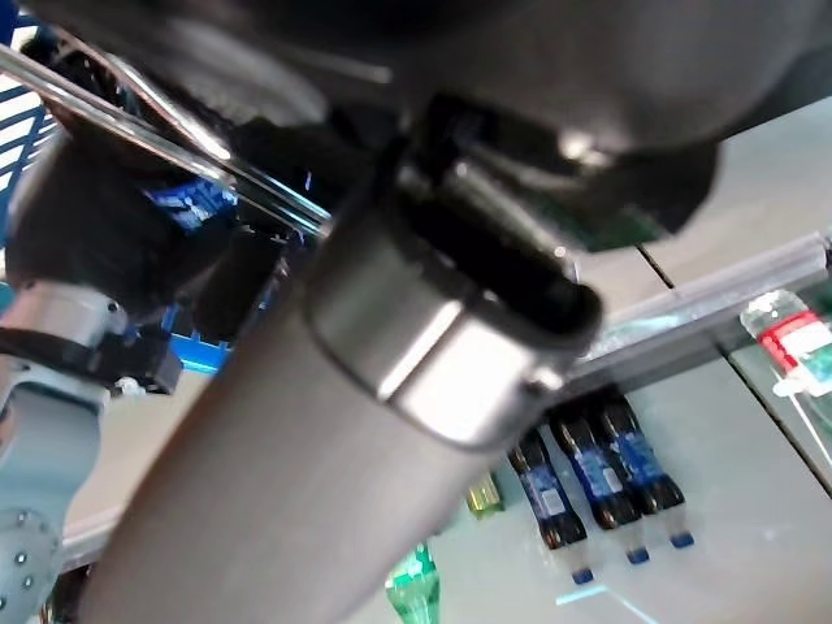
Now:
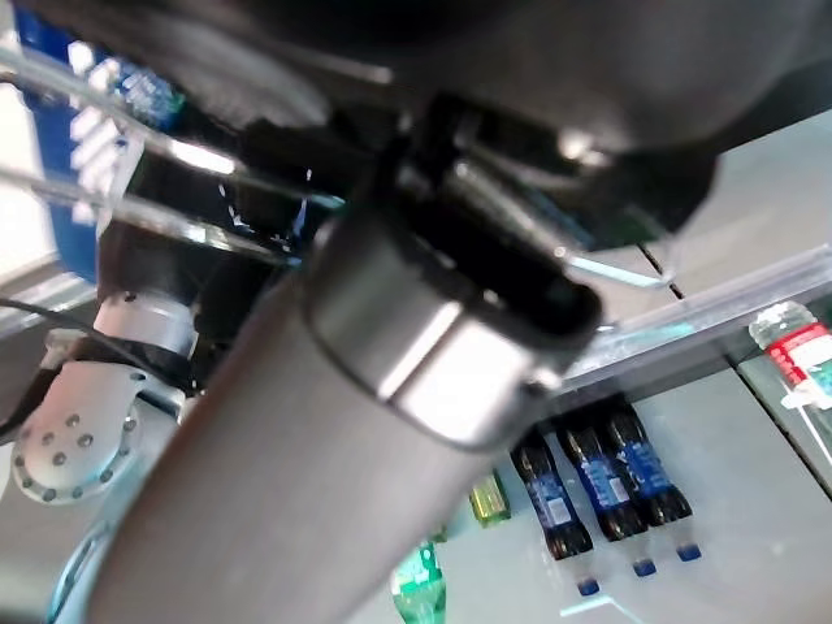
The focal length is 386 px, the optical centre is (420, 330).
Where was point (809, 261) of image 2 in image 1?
[800, 250]
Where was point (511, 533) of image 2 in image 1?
[506, 525]
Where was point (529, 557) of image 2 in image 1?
[525, 548]
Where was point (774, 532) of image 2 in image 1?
[766, 519]
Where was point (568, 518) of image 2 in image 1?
[562, 508]
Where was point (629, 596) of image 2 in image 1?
[624, 583]
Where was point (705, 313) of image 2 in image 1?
[696, 303]
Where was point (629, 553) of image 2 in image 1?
[623, 541]
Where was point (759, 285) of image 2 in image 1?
[750, 274]
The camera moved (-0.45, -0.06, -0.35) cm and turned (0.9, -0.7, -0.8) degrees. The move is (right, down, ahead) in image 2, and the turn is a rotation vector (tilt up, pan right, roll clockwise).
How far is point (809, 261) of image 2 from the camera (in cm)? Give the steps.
Same point in image 1: (800, 250)
Lens distortion: small
With the camera's turn undone = (800, 250) rotated by (-0.9, 0.7, 0.8) degrees = (809, 261)
Shift in x = 809 − 809 = 0 px, too small to triangulate
Depth ≈ 40.1 cm
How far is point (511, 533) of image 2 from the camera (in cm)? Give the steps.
Same point in image 1: (506, 525)
Lens distortion: small
With the camera's turn undone = (506, 525) rotated by (-0.9, 0.7, 0.8) degrees = (509, 534)
Shift in x = 509 − 511 = -2 px, too small to triangulate
Depth ≈ 60.3 cm
